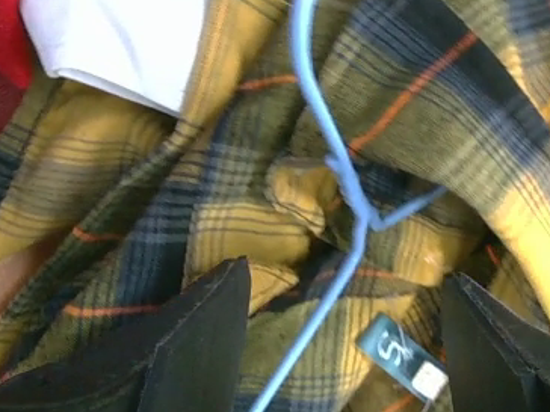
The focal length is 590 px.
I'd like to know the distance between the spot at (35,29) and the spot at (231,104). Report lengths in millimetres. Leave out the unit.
52
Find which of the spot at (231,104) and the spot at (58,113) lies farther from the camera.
spot at (58,113)
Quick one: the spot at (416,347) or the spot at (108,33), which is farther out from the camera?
spot at (416,347)
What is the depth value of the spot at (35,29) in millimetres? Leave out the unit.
155
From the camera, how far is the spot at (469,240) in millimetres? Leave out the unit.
221
